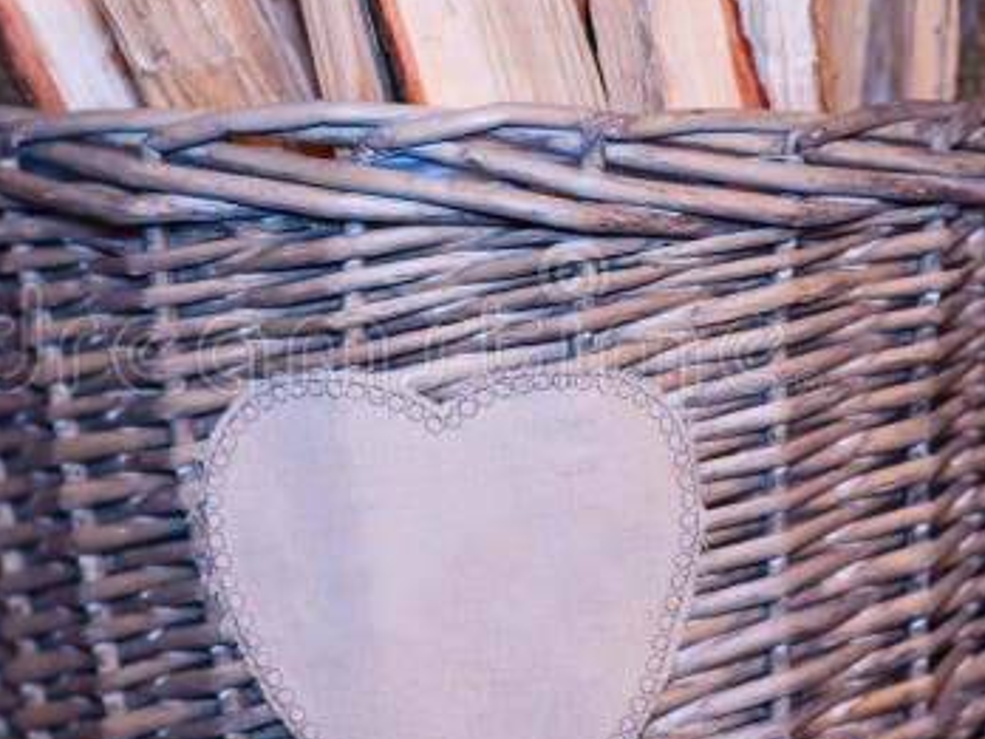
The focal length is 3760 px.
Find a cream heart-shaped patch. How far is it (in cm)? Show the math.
Pixel: (454, 584)
Edges: (210, 437), (646, 709)
Span in the image = √((646 - 210)² + (709 - 437)²) = 514 px
Physical span ≈ 15.8 cm
Distance from the camera = focal length × physical span / span in the image = 3760 × 15.8 / 514 = 115.6 cm
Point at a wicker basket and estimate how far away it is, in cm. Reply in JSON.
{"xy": [768, 726], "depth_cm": 117.8}
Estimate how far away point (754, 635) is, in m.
1.17
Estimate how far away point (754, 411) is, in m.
1.16
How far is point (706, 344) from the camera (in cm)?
115.8
